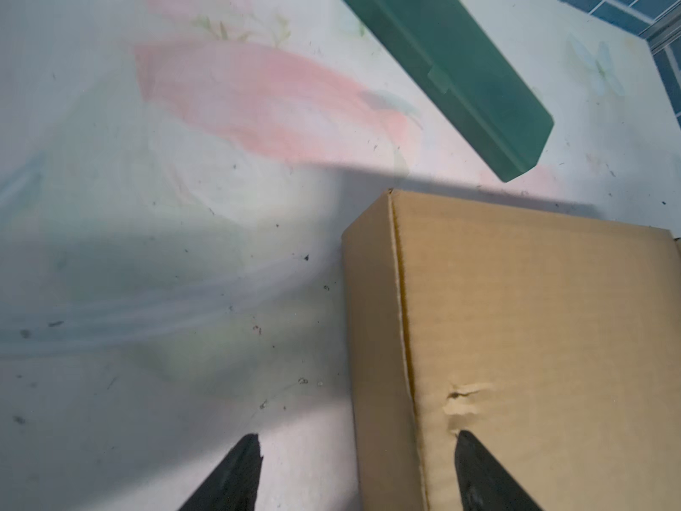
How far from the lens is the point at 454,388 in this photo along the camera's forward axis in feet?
0.371

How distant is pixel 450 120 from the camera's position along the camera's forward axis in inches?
9.45

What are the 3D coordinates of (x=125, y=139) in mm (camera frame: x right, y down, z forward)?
(-104, -52, 150)

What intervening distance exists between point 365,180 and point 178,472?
17.4 cm

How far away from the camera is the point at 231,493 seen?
6.9 cm

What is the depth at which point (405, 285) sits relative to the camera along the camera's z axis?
4.65 inches

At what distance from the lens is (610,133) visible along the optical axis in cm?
35.4

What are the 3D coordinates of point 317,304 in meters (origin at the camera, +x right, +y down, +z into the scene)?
(-0.012, 0.026, 0.160)

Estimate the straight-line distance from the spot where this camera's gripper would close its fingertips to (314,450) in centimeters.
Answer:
6.1

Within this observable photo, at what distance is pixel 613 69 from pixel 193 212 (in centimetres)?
57.0

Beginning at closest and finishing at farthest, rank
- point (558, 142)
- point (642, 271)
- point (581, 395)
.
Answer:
point (581, 395) → point (642, 271) → point (558, 142)

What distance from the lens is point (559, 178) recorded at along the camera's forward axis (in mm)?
285

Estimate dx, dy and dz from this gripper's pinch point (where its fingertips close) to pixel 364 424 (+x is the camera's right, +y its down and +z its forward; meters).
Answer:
(0.008, 0.021, 0.048)

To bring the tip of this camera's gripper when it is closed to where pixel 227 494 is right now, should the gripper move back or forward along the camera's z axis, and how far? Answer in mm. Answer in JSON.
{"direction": "back", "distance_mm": 23}

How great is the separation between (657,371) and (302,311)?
231mm

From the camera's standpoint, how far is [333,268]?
169 millimetres

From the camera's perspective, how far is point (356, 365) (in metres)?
0.147

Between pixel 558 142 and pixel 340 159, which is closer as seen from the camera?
pixel 340 159

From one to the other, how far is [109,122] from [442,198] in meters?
0.165

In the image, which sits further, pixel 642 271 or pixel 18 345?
pixel 642 271

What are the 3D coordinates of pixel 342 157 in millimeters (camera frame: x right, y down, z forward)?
(2, -58, 193)

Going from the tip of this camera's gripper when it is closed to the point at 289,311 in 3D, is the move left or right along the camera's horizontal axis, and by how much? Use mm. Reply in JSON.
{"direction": "left", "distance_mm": 31}

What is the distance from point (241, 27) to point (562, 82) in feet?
1.172

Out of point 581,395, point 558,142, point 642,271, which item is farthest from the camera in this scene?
point 558,142

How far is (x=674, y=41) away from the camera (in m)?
0.519

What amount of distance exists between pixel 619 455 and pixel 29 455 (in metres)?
0.270

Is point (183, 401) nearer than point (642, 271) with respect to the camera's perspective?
Yes
